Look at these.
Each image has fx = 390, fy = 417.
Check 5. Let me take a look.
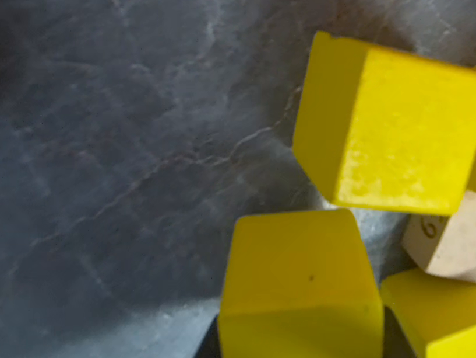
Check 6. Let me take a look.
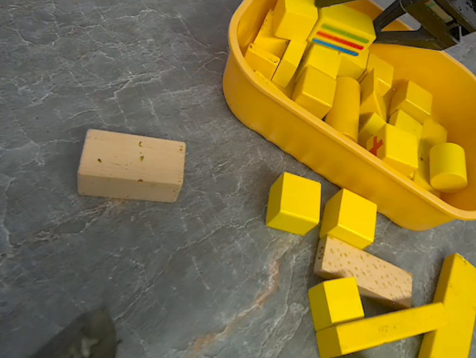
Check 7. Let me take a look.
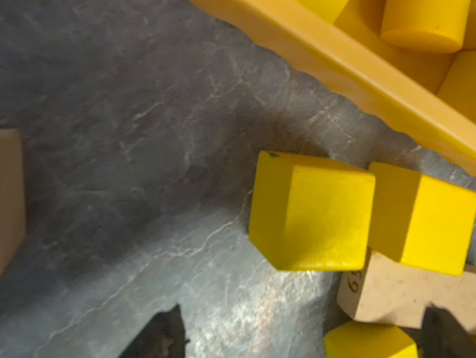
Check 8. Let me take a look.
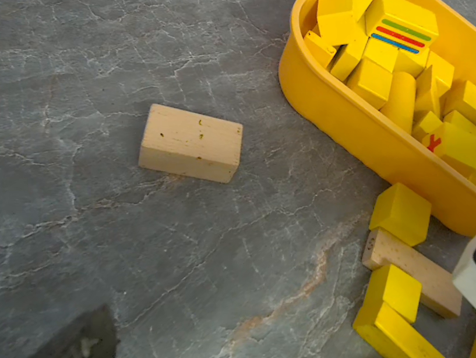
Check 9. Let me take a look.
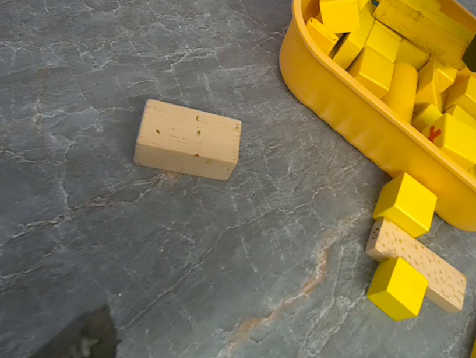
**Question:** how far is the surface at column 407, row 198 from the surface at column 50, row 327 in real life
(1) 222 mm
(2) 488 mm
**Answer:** (1)

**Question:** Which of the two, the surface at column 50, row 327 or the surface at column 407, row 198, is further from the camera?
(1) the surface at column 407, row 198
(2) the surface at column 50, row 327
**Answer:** (1)

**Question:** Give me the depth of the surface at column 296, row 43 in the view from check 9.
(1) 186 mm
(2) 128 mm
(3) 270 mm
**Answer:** (3)

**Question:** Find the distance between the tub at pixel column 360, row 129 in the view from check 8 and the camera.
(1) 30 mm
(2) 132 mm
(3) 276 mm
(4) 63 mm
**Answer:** (3)

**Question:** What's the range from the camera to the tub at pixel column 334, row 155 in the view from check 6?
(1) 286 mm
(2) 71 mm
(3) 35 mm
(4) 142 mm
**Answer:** (1)

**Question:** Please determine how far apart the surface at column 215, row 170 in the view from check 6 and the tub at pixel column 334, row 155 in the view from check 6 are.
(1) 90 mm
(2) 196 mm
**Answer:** (1)

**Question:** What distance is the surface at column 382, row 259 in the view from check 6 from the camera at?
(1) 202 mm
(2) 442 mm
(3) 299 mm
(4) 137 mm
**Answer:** (3)

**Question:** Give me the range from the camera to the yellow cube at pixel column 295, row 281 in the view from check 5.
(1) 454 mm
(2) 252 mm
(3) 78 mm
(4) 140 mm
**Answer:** (3)

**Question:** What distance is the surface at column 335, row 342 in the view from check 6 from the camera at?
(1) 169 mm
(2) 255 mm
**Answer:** (2)

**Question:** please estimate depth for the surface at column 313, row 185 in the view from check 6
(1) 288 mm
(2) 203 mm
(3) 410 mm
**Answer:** (1)

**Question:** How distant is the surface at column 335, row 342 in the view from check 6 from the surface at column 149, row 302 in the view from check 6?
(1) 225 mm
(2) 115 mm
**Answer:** (2)

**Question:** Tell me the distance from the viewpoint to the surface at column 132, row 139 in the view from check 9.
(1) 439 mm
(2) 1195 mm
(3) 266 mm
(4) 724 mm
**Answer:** (3)

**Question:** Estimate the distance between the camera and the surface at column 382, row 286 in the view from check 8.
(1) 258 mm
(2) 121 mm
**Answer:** (1)

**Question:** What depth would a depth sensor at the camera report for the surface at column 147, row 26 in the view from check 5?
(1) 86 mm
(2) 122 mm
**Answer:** (1)

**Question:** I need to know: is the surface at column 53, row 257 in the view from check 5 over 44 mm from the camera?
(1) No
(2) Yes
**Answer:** (2)

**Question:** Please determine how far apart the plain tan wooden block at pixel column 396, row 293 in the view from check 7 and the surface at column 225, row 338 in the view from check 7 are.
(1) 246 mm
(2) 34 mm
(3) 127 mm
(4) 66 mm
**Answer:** (4)

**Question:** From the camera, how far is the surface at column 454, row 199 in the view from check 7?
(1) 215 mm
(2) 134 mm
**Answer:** (2)

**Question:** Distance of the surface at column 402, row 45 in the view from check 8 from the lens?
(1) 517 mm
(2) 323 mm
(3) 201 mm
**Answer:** (2)

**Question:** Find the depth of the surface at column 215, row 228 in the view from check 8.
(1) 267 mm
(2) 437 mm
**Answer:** (1)

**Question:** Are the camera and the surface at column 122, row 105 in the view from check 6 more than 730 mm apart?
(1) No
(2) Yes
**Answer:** (1)

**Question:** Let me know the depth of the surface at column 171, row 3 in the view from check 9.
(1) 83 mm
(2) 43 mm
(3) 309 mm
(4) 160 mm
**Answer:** (3)

